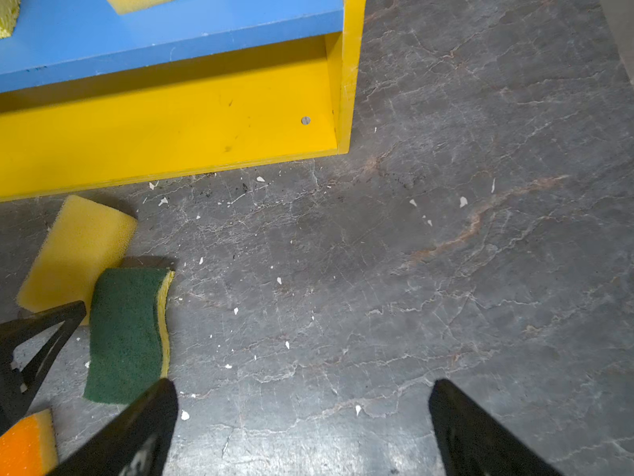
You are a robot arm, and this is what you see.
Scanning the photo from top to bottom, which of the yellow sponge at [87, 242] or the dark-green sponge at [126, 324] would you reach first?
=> the yellow sponge
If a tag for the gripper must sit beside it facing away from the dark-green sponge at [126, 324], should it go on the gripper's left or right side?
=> right
